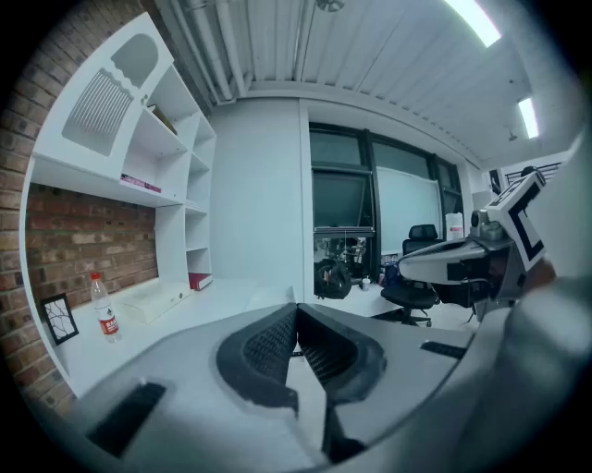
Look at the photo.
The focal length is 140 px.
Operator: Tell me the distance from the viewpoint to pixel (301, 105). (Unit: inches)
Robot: About 52 inches
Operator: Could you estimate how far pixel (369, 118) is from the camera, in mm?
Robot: About 1510 millimeters
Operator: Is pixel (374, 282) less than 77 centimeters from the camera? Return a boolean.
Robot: False
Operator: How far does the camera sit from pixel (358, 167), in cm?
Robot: About 167 centimeters
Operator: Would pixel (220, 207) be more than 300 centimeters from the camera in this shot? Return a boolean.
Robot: False
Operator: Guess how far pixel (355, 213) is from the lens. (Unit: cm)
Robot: About 188 centimeters
